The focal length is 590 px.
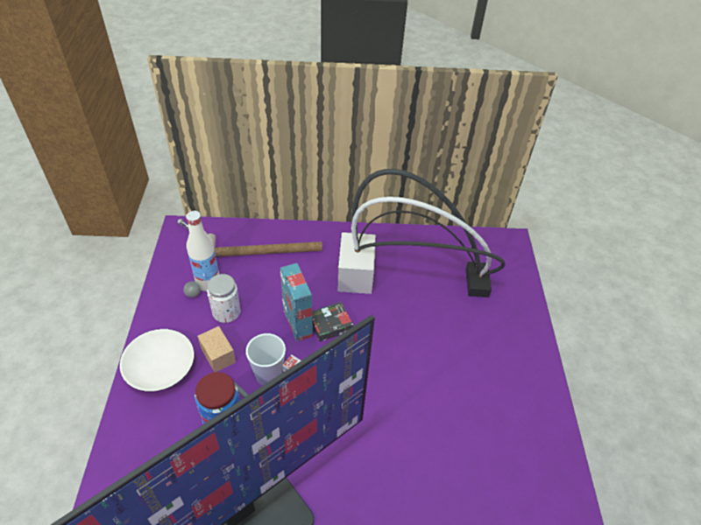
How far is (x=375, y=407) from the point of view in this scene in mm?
1266

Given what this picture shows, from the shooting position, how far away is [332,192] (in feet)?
5.86

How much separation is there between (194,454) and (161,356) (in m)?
0.58

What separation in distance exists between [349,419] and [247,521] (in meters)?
0.27

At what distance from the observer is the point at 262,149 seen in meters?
1.67

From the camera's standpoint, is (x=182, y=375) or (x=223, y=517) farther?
(x=182, y=375)

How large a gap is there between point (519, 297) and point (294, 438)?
74.5 centimetres

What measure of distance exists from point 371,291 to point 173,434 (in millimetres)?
561

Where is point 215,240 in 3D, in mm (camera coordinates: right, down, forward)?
(-354, -59, 1550)

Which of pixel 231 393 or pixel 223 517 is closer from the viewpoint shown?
pixel 223 517

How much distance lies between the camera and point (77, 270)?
97.36 inches

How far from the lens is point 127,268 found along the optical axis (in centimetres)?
249.3

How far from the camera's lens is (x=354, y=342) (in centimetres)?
90.3

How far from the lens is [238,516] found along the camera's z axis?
106.8cm

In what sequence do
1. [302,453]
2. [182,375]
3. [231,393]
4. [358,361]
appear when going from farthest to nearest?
[182,375] → [231,393] → [302,453] → [358,361]

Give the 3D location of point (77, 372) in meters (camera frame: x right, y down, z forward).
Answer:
(-1.000, 0.403, 2.159)

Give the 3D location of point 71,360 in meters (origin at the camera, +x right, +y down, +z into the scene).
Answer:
(-1.038, 0.363, 2.191)

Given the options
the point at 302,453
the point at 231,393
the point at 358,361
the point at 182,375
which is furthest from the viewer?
the point at 182,375

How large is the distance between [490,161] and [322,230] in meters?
0.53

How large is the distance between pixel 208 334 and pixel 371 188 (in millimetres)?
710

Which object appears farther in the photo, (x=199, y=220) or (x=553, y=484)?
(x=199, y=220)

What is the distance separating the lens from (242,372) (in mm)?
1309

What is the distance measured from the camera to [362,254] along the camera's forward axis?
1.43 m
